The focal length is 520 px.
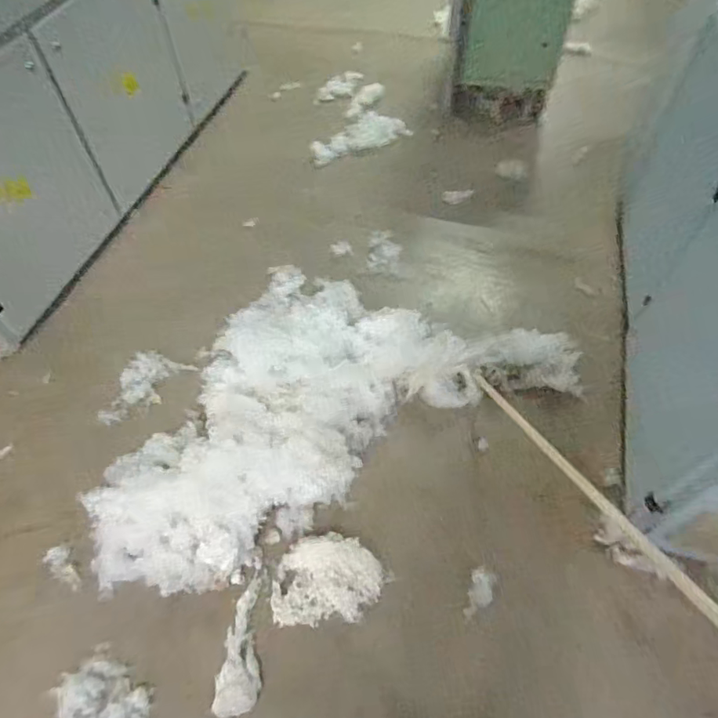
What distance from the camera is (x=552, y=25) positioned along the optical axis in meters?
2.23

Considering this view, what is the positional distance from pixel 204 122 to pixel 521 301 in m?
1.64

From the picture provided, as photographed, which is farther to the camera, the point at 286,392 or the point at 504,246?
the point at 504,246

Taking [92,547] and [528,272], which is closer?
[92,547]

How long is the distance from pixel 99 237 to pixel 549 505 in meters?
1.92

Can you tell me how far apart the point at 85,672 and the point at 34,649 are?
0.38 meters

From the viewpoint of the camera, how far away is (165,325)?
224.5 cm

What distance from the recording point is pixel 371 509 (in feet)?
4.95

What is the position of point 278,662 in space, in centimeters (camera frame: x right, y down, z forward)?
(-19.1, 72.1, 123.8)

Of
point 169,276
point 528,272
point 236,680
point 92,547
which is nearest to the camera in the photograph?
point 236,680

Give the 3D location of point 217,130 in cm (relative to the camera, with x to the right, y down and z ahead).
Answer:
(-64.4, -104.0, 237.5)

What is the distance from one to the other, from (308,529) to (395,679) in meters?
0.41

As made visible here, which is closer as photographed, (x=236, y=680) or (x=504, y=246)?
(x=236, y=680)

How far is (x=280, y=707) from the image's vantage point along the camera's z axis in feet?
3.93

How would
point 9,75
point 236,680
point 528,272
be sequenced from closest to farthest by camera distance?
point 236,680 → point 9,75 → point 528,272

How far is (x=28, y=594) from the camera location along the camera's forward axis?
1613 millimetres

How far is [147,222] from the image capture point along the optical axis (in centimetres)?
225.8

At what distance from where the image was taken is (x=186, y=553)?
1306 mm

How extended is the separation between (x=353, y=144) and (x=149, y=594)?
80.92 inches

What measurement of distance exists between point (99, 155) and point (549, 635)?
2.13m

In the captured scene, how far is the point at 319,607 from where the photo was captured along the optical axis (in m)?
1.28

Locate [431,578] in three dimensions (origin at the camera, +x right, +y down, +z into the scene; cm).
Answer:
(18.5, 56.1, 133.1)

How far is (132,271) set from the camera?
2.21m
